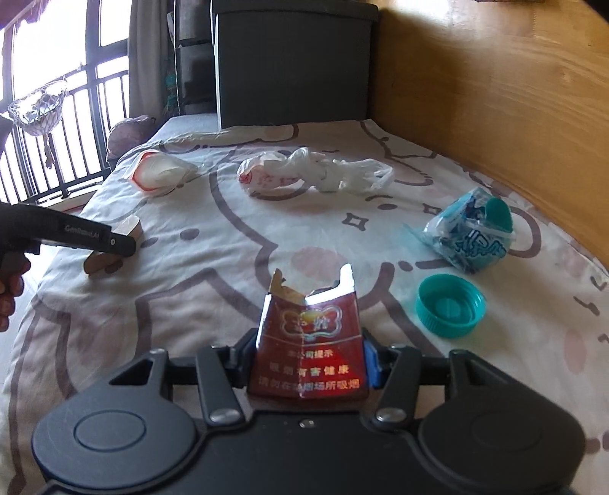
Checking: how far is the torn red cigarette pack at (308, 342) from the pouch at (160, 173)? Roughly is fine.
=> 13 inches.
Depth-wise, which is further back, the blanket-covered bed at (380, 243) or the pouch at (160, 173)?
=> The pouch.
If you measured from the camera, how much farther would the surface at (265, 66) be than the surface at (552, 301)? Roughly is fine.
=> 12 inches.
In terms of depth, which comes first from the camera: the surface at (107, 92) or the torn red cigarette pack at (308, 342)?
=> The torn red cigarette pack at (308, 342).
I want the one farther from the camera, the surface at (177, 63) or the surface at (513, 342).
=> The surface at (177, 63).
Is the surface at (208, 285) at a shallower depth than the surface at (303, 36)? (Y/N)
=> Y.
What is the true 3D distance from the blanket-covered bed at (380, 243) to the surface at (303, 36)? Roughly is fine.
=> 21 inches.
